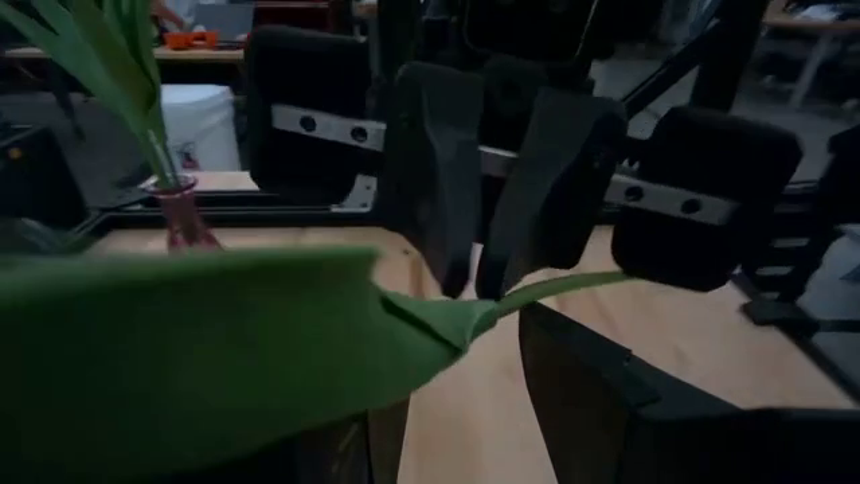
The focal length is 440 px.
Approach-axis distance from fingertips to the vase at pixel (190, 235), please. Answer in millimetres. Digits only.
219
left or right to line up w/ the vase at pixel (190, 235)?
left
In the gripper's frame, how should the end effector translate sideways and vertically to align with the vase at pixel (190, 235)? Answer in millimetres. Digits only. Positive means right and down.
-198, 51
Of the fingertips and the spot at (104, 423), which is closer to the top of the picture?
the fingertips
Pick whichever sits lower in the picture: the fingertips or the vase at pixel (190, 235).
the fingertips
